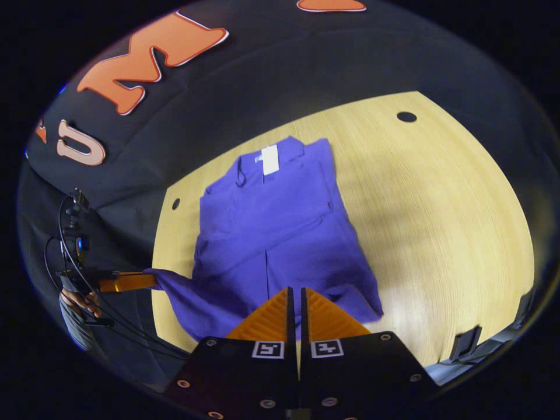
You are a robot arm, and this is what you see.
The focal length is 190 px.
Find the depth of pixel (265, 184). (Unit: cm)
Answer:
45 cm
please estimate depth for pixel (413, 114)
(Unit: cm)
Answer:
34 cm
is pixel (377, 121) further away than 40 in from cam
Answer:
no
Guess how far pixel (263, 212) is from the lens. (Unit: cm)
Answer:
40 cm
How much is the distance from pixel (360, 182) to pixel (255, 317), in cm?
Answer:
33 cm
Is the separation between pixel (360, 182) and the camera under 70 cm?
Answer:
yes
